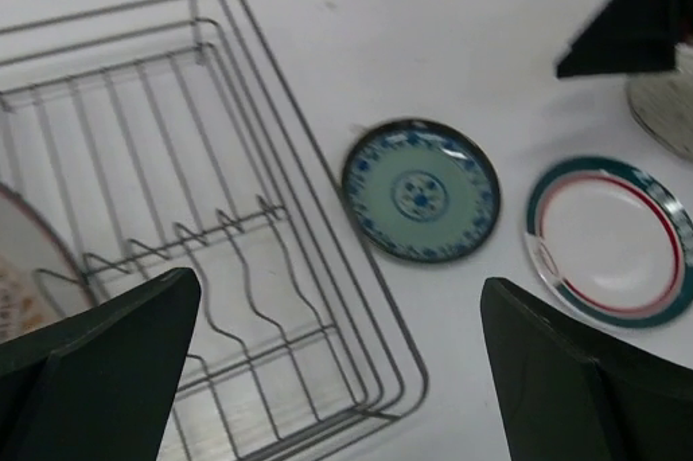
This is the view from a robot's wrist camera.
* **axial distance tip to the free tines near (217, 225):** 20.6 cm.
* **the free tines near (217, 225) side-to-side offset:** Left: 11.7 cm.
